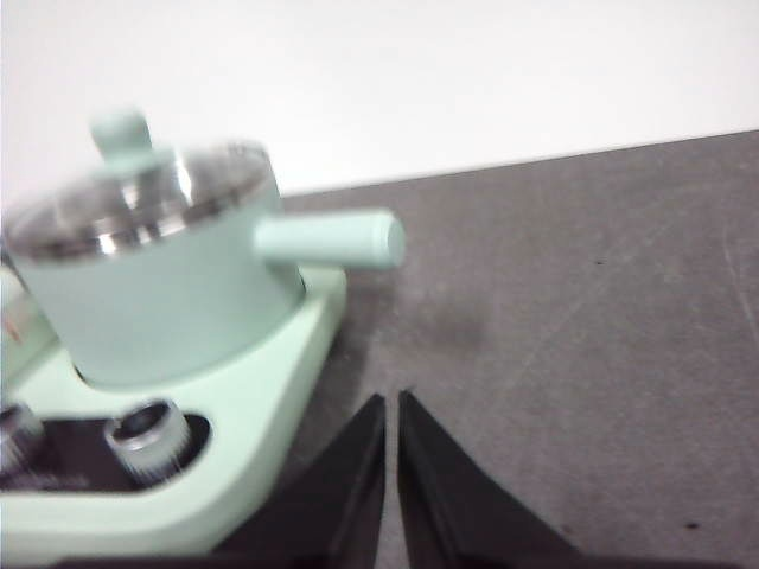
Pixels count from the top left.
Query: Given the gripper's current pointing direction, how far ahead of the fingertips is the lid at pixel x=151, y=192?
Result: around 7.3 in
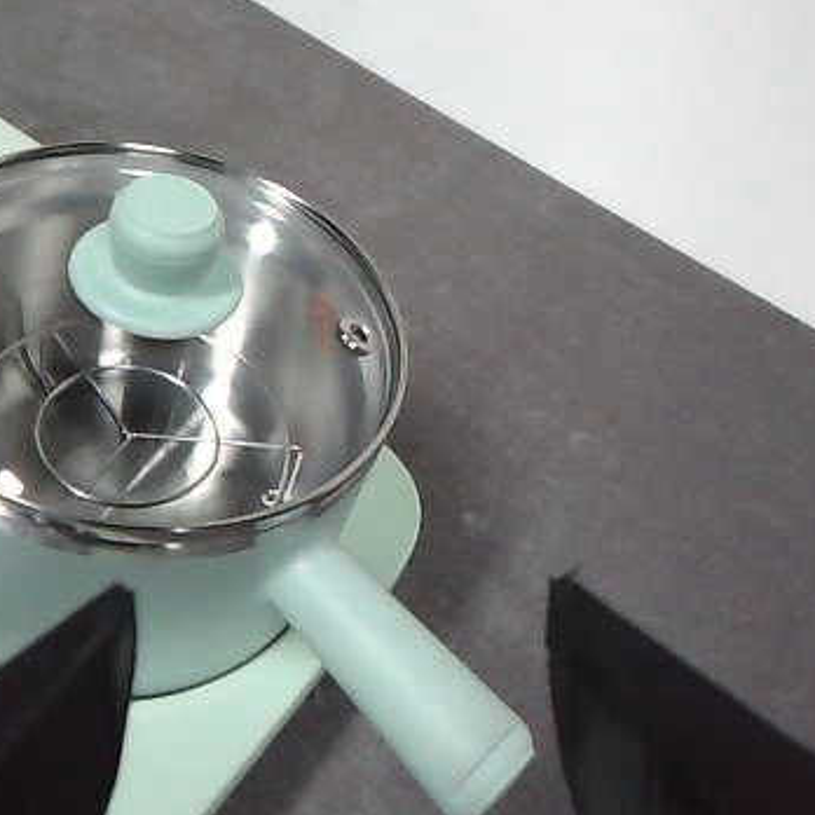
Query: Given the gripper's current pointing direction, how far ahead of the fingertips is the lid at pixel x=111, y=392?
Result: around 9.4 in
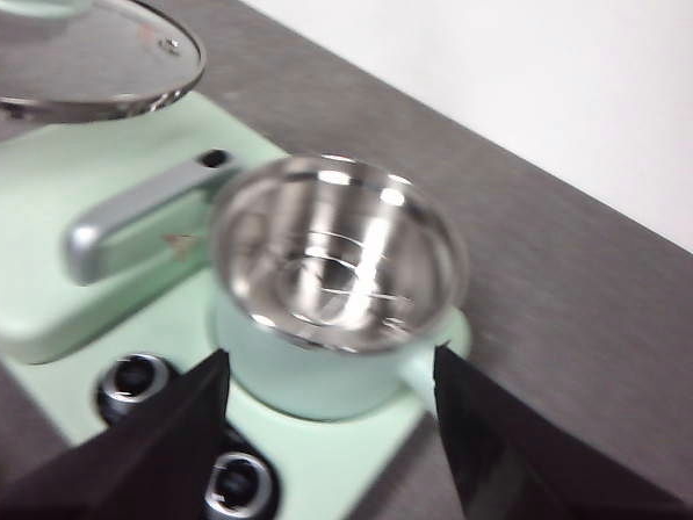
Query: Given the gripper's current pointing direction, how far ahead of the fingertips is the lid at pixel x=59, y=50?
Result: around 9.7 in
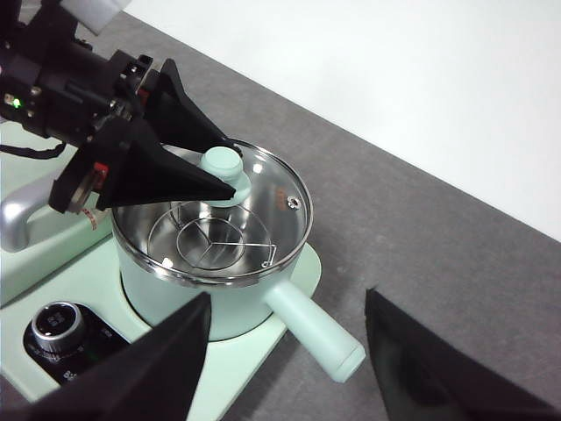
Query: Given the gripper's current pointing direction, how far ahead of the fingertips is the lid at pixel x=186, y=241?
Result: around 8.4 in
